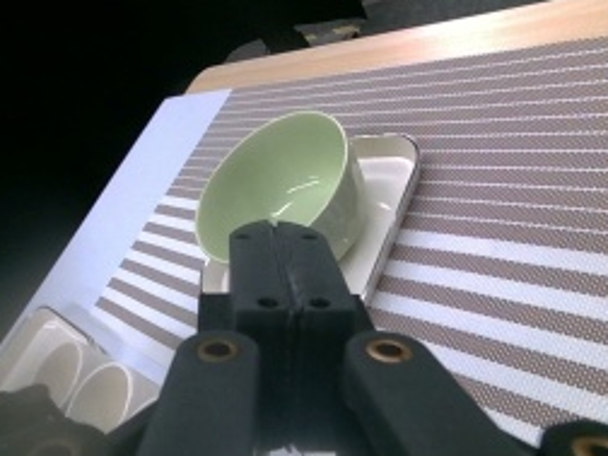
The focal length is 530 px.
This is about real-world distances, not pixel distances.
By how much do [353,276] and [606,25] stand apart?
0.24 meters

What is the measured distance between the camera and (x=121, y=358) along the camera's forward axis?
43.0 cm

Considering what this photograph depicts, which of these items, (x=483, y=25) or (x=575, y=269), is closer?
(x=575, y=269)

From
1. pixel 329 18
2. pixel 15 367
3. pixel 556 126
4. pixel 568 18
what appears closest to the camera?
pixel 556 126

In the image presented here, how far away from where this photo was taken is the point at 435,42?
0.47 m

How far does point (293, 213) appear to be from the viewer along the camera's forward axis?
395 millimetres

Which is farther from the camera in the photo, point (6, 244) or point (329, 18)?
point (329, 18)

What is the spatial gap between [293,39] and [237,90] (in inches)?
47.64

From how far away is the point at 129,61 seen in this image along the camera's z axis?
1.42m

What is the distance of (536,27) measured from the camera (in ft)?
1.38

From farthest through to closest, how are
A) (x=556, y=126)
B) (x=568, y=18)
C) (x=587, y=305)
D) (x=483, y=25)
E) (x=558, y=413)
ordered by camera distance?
(x=483, y=25)
(x=568, y=18)
(x=556, y=126)
(x=587, y=305)
(x=558, y=413)

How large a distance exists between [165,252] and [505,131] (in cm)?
30.1

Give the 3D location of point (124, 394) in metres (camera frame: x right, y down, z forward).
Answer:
(-0.112, 0.104, 0.313)

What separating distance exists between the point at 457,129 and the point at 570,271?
13.2 centimetres

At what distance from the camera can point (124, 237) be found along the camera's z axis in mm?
542

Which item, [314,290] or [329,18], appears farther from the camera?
[329,18]

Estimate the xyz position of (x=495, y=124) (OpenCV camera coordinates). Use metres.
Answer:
(0.121, -0.067, 0.357)

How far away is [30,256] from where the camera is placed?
1237mm

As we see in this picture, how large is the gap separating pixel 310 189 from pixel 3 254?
3.569ft

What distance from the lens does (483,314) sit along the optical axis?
289mm

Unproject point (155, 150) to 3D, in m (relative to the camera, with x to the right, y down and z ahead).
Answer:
(-0.180, -0.093, 0.616)

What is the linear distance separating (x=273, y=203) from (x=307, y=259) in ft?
0.97

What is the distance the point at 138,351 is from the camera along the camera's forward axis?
0.42 metres
